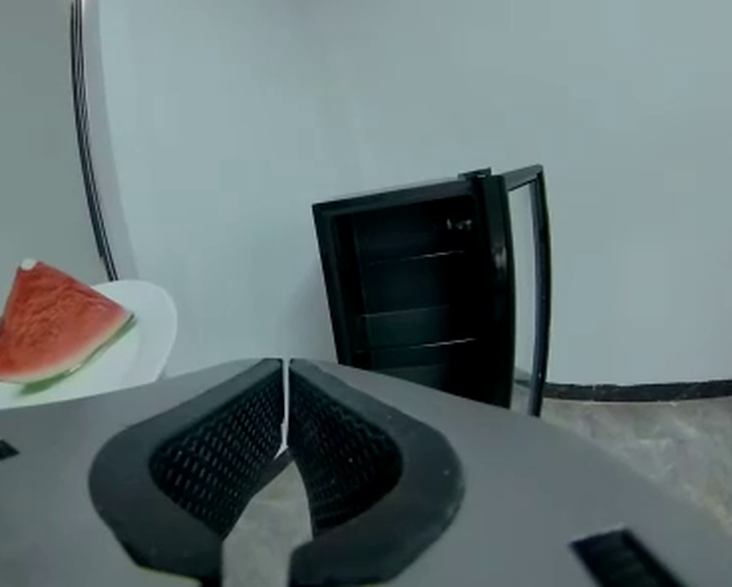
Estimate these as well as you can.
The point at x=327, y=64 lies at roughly 1.17 m from the camera.
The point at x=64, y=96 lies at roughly 0.47 m from the camera.
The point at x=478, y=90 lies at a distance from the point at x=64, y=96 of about 1.49 m.
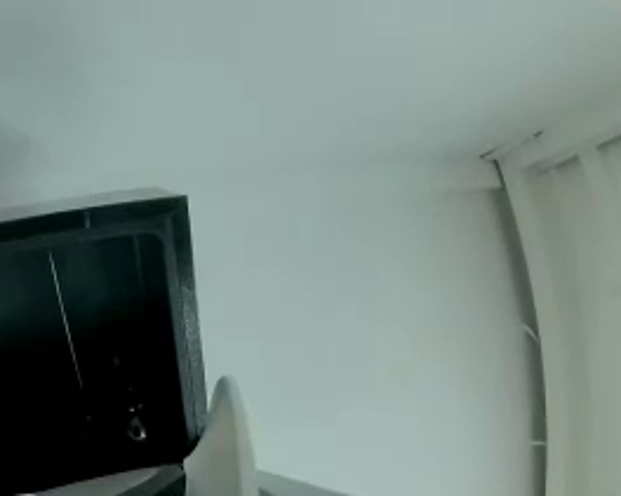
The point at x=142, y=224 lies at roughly 0.34 m from the camera.
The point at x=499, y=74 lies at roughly 1.05 m from the camera.
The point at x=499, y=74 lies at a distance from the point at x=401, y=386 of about 1.11 m.
